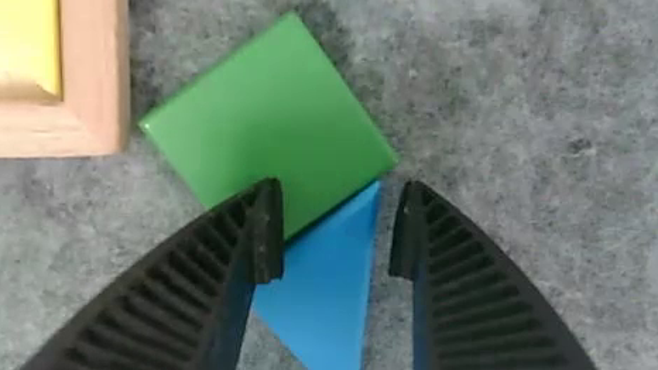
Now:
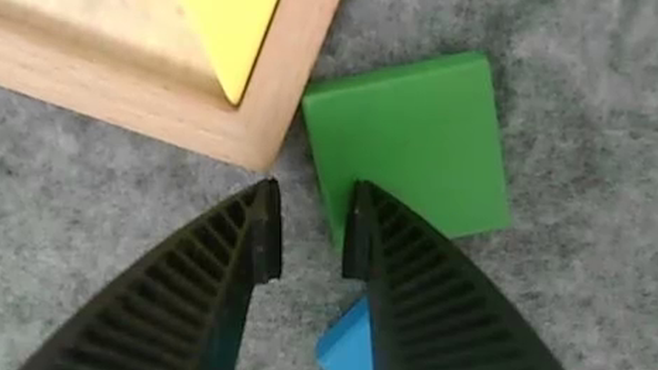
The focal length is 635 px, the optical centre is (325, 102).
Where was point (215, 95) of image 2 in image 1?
[39, 97]
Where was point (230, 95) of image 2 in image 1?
[51, 89]
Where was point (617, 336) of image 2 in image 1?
[536, 263]
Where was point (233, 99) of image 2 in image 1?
[55, 92]
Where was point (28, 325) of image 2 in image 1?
out of view
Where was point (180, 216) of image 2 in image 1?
[43, 236]
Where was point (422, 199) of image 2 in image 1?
[278, 156]
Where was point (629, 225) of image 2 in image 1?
[508, 141]
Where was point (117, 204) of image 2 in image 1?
out of view
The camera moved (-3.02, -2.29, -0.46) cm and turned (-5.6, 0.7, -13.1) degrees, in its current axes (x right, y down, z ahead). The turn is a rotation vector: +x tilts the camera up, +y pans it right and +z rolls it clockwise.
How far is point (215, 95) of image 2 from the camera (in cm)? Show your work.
Match in image 1: (39, 97)
Lens distortion: small
Without the rotation = (39, 97) rotated by (5.6, -0.7, 13.1) degrees = (42, -32)
Disparity in x = 42 - 215 = -173 px
Pixels from centre = 42 - 325 = -283 px
Depth = (focal length * move right - pixels from centre * move ahead) / disparity = (635 * (-3.02) - (-283) * (-0.46)) / (-173) = (-1917.7 - 130.18) / (-173) = -2047.88 / (-173) = 11.8 cm
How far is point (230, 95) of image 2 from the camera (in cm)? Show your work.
Match in image 1: (51, 89)
Lens distortion: small
Without the rotation = (51, 89) rotated by (5.6, -0.7, 13.1) degrees = (56, -37)
Disparity in x = 56 - 230 = -174 px
Pixels from centre = 56 - 325 = -269 px
Depth = (focal length * move right - pixels from centre * move ahead) / disparity = (635 * (-3.02) - (-269) * (-0.46)) / (-174) = (-1917.7 - 123.74) / (-174) = -2041.44 / (-174) = 11.7 cm
